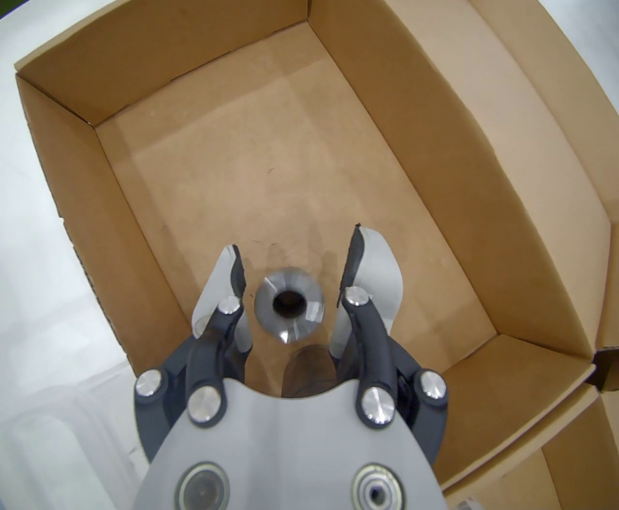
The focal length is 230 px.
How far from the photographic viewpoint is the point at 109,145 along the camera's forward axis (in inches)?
7.06

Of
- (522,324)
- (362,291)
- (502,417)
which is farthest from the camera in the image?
(522,324)

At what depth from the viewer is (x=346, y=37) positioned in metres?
0.162

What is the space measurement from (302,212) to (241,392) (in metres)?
0.133

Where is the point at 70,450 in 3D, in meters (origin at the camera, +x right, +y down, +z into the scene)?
(-0.178, 0.160, 0.157)

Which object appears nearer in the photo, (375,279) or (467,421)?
(375,279)

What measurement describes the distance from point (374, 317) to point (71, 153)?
0.198 m

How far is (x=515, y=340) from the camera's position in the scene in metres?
0.153

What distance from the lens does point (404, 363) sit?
7.5 cm

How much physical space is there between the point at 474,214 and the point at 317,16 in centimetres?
19.3

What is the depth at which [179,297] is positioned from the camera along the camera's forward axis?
16.9cm

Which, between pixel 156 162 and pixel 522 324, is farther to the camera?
pixel 156 162

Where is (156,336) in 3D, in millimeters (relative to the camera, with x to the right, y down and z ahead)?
(-82, 53, 130)

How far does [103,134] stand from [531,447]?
1.143 ft

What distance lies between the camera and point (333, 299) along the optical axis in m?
0.170

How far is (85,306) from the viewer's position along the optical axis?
169mm

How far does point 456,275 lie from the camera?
0.564 feet

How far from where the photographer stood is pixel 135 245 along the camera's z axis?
0.516ft

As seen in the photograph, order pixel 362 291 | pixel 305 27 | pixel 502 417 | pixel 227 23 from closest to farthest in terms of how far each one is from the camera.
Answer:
1. pixel 362 291
2. pixel 502 417
3. pixel 227 23
4. pixel 305 27

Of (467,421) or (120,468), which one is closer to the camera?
(467,421)

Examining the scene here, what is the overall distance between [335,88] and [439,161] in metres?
0.104

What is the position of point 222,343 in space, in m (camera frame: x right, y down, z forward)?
(-0.025, 0.032, 0.074)

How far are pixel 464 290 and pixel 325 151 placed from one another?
0.152 m
